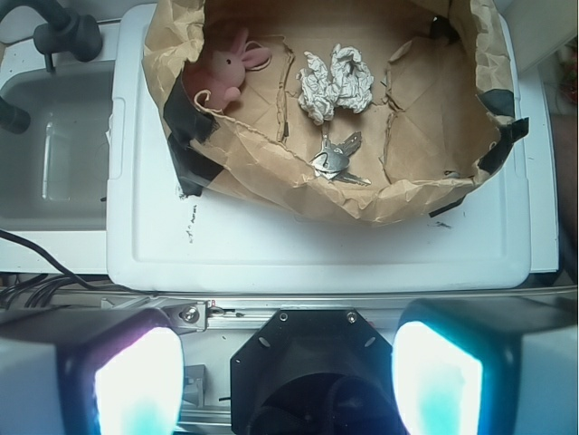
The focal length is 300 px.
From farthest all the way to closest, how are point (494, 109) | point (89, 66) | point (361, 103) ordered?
point (89, 66) → point (361, 103) → point (494, 109)

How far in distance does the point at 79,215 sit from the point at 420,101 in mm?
359

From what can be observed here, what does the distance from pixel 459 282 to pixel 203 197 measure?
257 mm

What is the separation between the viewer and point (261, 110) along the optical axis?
0.930 feet

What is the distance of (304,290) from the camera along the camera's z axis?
277 mm

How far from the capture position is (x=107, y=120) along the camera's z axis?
11.90 inches

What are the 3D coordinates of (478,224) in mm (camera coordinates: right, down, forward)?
(197, 2, 279)

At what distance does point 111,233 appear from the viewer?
0.28 metres

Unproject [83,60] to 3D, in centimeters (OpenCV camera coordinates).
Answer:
(-20.9, -17.6, 30.5)

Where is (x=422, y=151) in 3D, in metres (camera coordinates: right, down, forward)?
(0.141, -0.067, 0.279)

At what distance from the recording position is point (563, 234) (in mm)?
279

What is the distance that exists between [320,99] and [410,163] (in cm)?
10.5

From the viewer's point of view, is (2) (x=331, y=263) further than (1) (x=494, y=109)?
Yes

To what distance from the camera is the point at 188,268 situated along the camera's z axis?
27.9 centimetres

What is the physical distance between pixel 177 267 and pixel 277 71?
0.695 ft

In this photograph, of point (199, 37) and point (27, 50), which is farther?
point (27, 50)

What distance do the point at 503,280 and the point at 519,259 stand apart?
0.089ft

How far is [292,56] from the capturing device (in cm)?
28.5

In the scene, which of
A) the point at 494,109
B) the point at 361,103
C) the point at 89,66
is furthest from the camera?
the point at 89,66

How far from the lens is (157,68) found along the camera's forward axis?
175mm

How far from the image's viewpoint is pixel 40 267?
11.42 inches

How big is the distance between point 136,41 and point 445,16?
0.960ft

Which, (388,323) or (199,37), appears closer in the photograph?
(199,37)
